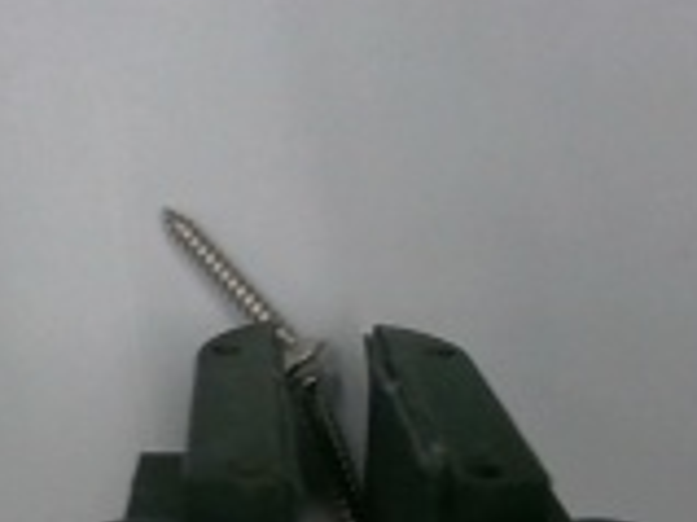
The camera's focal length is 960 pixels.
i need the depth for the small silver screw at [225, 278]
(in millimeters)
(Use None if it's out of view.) 112 mm
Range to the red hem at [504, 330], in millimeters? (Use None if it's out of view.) None
